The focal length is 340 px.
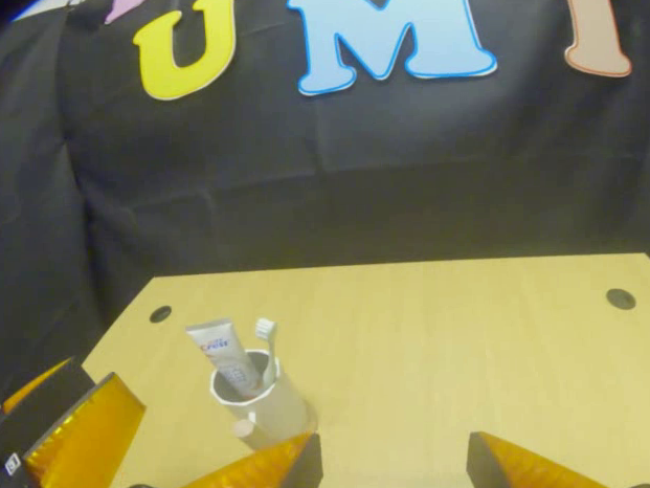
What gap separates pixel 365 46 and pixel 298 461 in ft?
2.053

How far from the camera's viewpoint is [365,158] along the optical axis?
0.590 m

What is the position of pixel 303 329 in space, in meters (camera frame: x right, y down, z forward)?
(-0.035, 0.140, 0.481)

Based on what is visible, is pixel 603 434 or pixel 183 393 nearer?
pixel 603 434

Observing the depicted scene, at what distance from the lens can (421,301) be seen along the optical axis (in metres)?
0.482

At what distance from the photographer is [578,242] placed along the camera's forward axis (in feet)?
1.693

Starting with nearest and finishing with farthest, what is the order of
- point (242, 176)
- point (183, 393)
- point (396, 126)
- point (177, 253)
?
point (183, 393) → point (396, 126) → point (242, 176) → point (177, 253)

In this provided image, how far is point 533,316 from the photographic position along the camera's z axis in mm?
384

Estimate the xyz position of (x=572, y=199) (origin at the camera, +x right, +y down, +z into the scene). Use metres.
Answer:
(0.437, -0.111, 0.486)

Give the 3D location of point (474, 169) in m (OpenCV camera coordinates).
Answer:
(0.251, -0.155, 0.530)

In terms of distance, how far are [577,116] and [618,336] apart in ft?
1.358

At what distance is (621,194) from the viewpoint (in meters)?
0.440

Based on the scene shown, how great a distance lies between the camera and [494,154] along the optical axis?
50.4 cm

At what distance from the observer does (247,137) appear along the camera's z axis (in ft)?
2.106

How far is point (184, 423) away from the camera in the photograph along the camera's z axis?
356mm

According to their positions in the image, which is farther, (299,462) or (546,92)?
(546,92)

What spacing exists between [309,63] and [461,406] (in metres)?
0.650

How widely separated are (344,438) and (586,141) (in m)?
0.633

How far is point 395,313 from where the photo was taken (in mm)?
469

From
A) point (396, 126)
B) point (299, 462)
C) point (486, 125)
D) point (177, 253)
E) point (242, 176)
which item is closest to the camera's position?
point (299, 462)

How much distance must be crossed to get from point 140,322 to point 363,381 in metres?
0.487

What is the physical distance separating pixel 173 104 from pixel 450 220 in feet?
2.198

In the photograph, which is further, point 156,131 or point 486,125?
point 156,131
